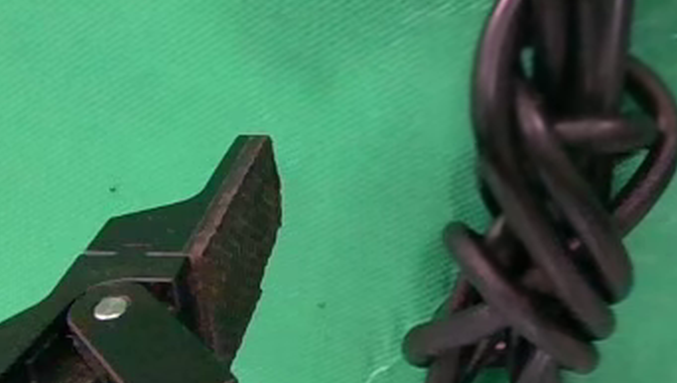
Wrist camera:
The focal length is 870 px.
The surface at [147, 262] sits 0.127 meters from the camera.
The surface at [455, 225] is at a depth of 0.172 meters.
The picture puts the surface at [644, 300] at a depth of 0.188 meters.
When the surface at [556, 251] and the surface at [70, 32] are compared by camera distance, the farther is the surface at [70, 32].
Measured in 3D, the distance from the surface at [86, 88] to the surface at [644, 300] is 0.136 meters.
The range from the camera to the surface at [86, 88] is 0.211 meters.
The camera's distance to the surface at [445, 294] comes out to 0.202 meters.
